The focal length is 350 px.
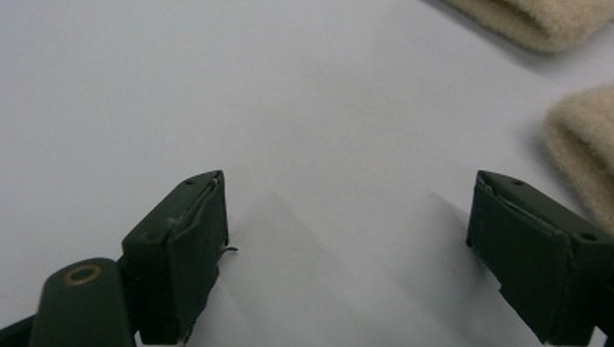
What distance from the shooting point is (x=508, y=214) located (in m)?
0.07

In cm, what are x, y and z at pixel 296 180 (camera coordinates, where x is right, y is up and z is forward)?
(-0.3, -0.2, 11.9)

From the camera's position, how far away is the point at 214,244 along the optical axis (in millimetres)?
84

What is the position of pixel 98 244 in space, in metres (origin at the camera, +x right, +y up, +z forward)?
(-0.065, -0.022, 0.110)

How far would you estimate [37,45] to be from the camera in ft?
0.51

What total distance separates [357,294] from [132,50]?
13.5 centimetres

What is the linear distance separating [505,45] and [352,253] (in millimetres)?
113

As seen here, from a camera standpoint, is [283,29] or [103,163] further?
[283,29]

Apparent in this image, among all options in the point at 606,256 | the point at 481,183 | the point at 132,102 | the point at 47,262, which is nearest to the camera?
the point at 606,256

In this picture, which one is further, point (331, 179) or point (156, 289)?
point (331, 179)

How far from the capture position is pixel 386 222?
0.361 feet

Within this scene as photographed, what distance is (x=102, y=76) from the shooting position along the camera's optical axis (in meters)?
0.14

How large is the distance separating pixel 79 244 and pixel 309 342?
0.08 meters

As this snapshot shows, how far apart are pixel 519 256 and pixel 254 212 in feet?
0.24

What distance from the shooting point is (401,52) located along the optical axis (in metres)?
0.15

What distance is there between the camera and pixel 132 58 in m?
0.15

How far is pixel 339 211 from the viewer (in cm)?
11.3

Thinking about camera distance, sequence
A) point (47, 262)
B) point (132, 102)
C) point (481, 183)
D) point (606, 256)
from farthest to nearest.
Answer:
point (132, 102)
point (47, 262)
point (481, 183)
point (606, 256)

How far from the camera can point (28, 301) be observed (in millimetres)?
103

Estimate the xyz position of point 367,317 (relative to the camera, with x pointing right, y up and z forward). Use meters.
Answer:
(0.017, -0.040, 0.097)

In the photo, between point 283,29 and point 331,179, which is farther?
point 283,29

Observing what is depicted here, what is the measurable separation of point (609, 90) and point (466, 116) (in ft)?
0.14
